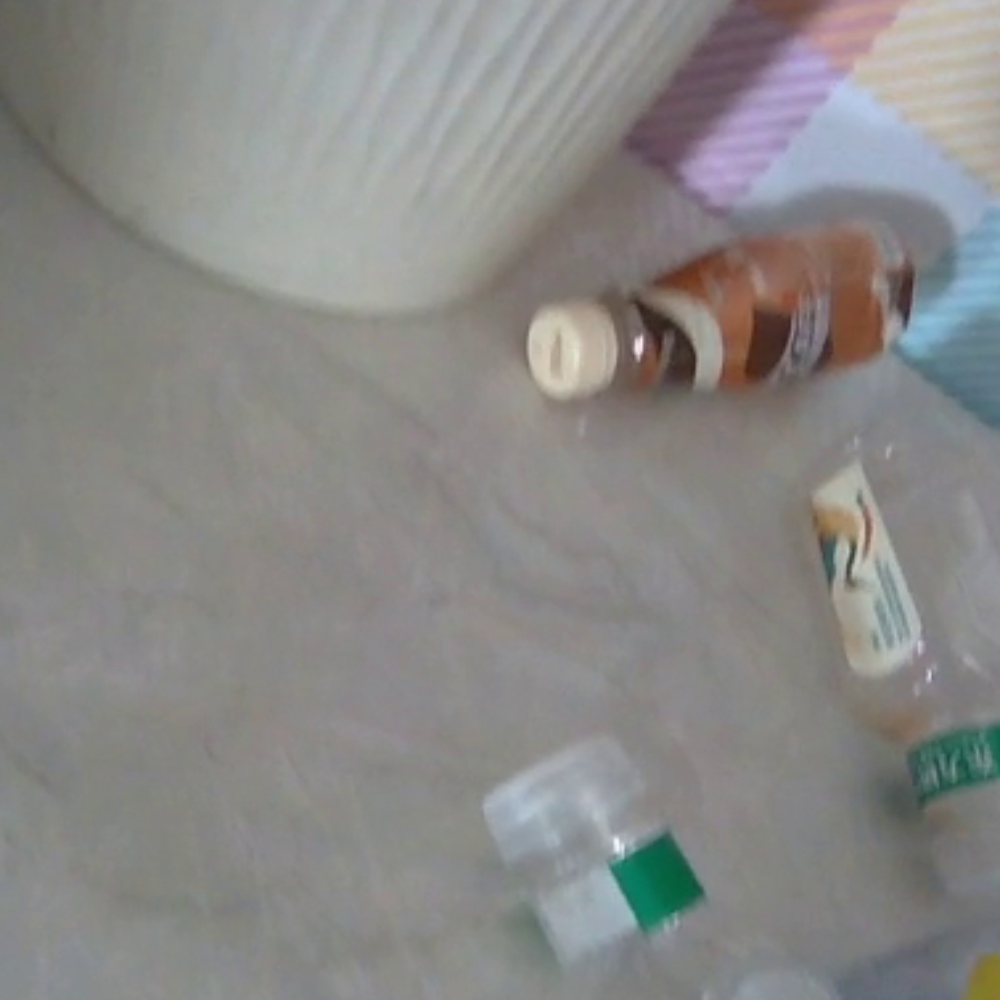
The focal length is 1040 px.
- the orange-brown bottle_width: 0.05 meters
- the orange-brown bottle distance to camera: 0.38 meters
